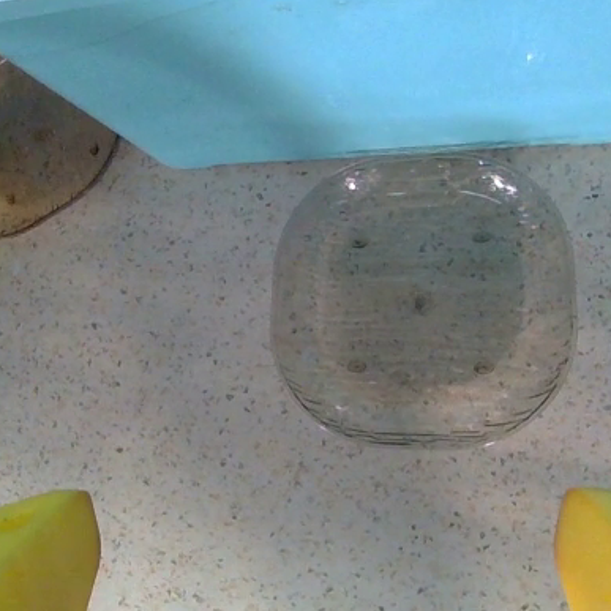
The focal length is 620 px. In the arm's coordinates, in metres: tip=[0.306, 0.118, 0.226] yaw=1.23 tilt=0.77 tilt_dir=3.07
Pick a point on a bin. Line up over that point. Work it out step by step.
Bin: pixel (302, 32)
Spot straight below the gripper: (439, 482)
Error right in the image: about -0.027 m
Error up in the image: about 0.154 m
Image right, in the arm's axes = (cos(yaw), sin(yaw)) = (cos(1.23), sin(1.23)) = (0.334, 0.942)
Image up, in the arm's axes = (-sin(yaw), cos(yaw)) = (-0.942, 0.334)
Move = error right * image right + error up * image up = -0.027 * (0.334, 0.942) + 0.154 * (-0.942, 0.334) = (-0.154, 0.026) m
New position = tip + move = (0.306, 0.118) + (-0.154, 0.026) = (0.152, 0.144) m
Distance to move = sqrt((-0.154)^2 + 0.026^2) = 0.156 m
Lined up before moving (within 0.02 m)? 0.156 >= 0.02, so no
